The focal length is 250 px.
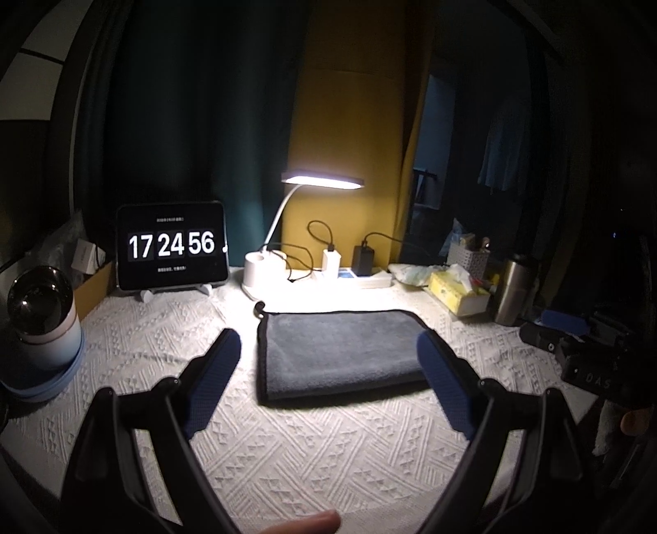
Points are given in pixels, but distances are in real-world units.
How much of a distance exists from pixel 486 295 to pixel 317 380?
41.0cm

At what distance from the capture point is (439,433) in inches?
9.34

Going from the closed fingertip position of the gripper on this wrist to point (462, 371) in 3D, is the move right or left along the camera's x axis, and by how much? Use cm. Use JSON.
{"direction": "right", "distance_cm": 5.1}

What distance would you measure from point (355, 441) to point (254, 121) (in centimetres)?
59.7

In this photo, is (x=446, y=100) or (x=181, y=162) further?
(x=446, y=100)

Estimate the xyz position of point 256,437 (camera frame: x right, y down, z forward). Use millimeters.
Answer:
(-76, 188, 219)

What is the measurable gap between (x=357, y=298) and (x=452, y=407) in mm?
481

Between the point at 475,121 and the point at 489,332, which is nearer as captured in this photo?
the point at 489,332

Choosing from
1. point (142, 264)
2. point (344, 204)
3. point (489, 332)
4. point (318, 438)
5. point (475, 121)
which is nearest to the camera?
point (318, 438)

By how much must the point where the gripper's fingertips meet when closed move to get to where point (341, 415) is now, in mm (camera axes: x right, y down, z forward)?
(17, 148, 135)

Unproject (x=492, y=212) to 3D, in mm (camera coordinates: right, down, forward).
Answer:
(1369, -434, 1726)

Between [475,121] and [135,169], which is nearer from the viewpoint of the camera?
[135,169]

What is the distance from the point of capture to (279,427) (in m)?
0.24

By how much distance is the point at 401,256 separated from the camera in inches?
28.23

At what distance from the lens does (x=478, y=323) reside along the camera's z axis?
0.49 metres

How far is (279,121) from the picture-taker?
0.49 meters

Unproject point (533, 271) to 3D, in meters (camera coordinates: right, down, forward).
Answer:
(0.451, 0.015, 0.414)

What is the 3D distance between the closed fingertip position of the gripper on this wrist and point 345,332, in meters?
0.30

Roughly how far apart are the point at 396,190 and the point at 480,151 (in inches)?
72.59

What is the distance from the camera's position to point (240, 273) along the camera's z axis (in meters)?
0.59

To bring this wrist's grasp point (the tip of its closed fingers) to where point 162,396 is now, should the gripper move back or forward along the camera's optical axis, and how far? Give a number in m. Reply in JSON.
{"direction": "back", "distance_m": 0.069}

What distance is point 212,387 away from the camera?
82 millimetres

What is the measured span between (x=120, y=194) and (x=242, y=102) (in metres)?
0.35

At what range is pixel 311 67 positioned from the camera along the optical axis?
1.392 feet

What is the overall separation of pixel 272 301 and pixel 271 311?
0.04 meters

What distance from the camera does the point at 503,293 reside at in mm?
469

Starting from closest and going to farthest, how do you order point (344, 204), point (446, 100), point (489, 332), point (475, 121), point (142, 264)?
point (142, 264), point (489, 332), point (344, 204), point (475, 121), point (446, 100)
